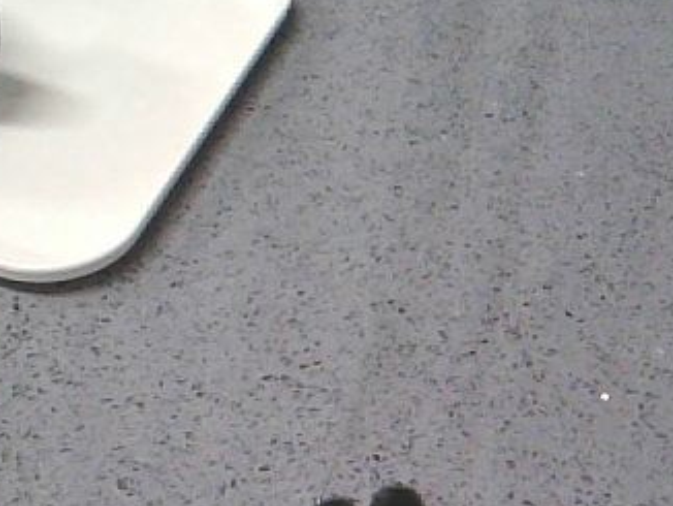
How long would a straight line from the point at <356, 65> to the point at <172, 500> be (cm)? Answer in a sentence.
The straight-line distance between the point at <356, 65> and the point at <172, 500> is 22.9 cm.
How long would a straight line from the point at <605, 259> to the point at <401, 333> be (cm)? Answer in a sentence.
The straight-line distance between the point at <605, 259> and the point at <401, 333> is 9.2 cm.
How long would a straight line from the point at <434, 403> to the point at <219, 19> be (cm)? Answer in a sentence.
The straight-line distance between the point at <434, 403> and the point at <219, 19> is 21.9 cm.
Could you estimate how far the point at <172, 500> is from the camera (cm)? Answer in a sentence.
Seen from the camera, the point at <172, 500> lies at a depth of 29.6 cm.
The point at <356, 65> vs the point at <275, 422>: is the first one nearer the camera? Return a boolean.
false
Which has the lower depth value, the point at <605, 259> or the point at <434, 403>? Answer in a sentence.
Between the point at <605, 259> and the point at <434, 403>, the one closer to the camera is the point at <434, 403>.
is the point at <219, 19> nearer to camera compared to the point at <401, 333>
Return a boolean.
false
